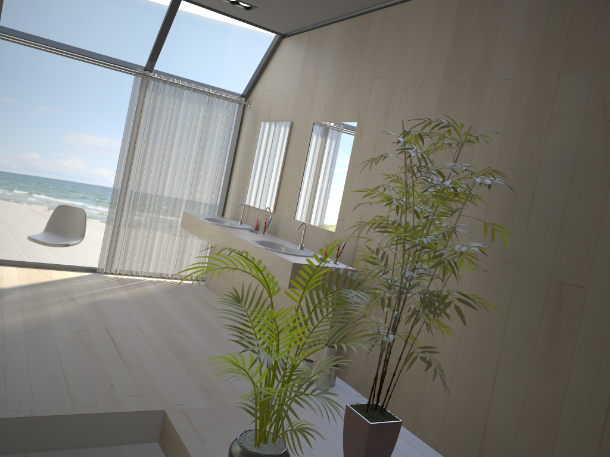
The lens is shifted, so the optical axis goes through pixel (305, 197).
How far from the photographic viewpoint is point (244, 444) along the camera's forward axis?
2.14 metres

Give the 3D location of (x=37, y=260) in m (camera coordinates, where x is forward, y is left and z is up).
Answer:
(14.41, 7.32, -1.74)

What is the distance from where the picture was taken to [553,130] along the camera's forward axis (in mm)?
2602

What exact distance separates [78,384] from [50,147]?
13.0 meters

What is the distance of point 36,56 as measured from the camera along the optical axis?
13.9 metres

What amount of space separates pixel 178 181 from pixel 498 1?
3.64m

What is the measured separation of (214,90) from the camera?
18.9 ft

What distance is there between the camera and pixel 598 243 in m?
2.33

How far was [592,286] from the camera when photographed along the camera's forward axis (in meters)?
2.32

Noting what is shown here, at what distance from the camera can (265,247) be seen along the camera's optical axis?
12.7 ft

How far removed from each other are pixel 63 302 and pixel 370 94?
291 cm

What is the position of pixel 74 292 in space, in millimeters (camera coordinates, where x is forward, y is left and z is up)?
(4527, 1977, -821)

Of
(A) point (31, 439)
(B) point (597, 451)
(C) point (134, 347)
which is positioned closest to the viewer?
(B) point (597, 451)

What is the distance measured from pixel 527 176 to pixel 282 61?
3.22 meters

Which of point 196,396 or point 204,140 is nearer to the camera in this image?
point 196,396

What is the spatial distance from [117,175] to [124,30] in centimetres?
1087

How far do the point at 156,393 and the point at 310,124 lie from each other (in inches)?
102

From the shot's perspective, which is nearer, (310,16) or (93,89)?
(310,16)

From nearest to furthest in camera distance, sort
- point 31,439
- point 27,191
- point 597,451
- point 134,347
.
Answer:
point 597,451 < point 31,439 < point 134,347 < point 27,191

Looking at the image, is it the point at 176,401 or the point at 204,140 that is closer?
the point at 176,401

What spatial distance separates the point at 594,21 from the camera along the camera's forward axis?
2509 mm

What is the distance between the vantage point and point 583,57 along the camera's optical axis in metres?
2.53

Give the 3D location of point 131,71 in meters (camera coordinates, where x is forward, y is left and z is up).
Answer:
(5.18, 1.70, 1.24)
